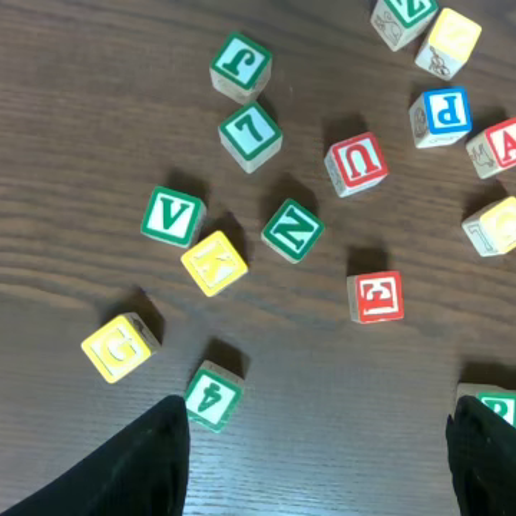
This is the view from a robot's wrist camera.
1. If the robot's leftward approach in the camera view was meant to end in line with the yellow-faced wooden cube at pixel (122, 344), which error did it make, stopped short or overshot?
Stopped short.
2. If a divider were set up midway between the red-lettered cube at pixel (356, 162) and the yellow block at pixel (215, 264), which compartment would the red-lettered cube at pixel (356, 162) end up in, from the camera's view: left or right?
Right.
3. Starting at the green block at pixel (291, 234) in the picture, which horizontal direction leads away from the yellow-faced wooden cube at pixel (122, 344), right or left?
Right.
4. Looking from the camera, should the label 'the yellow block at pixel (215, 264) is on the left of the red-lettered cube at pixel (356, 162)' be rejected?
No.
